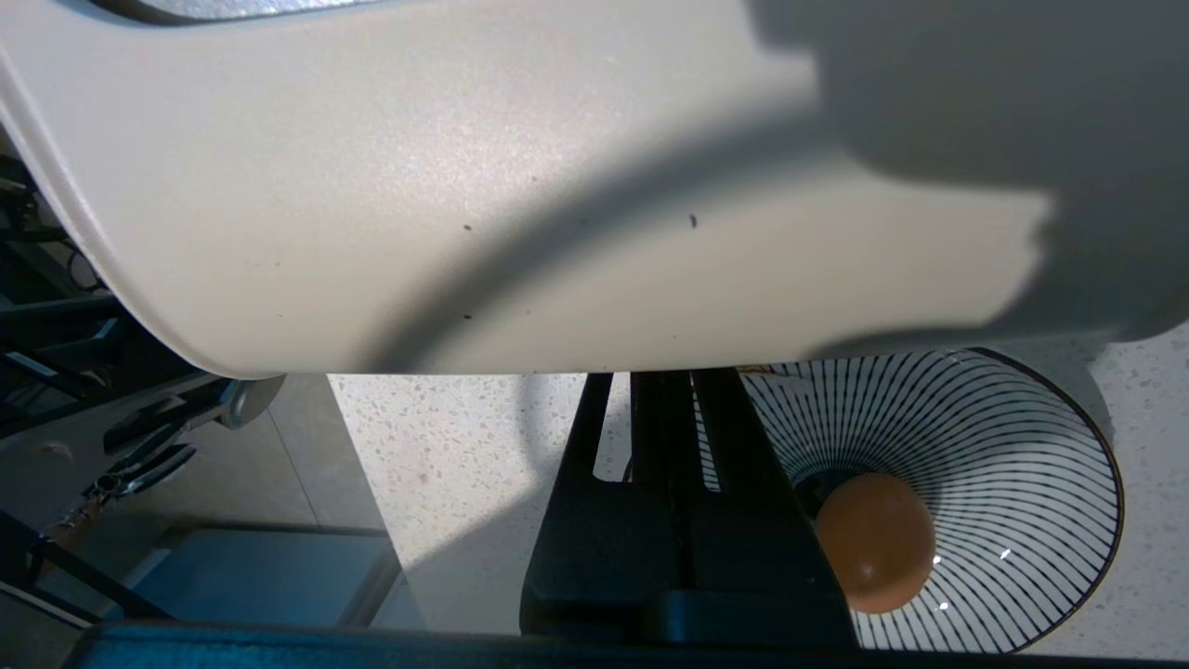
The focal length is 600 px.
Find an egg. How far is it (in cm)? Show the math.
Position in the image: (873, 544)
Edges: (851, 479), (908, 601)
Apparent span = sqrt((908 - 851)^2 + (601 - 479)^2) = 135 px
Physical span: about 4.4 cm
Depth = focal length * physical span / apparent span = 600 * 4.4 / 135 = 19.6 cm
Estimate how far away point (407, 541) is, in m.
0.334
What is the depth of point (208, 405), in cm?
73.7
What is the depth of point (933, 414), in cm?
20.8
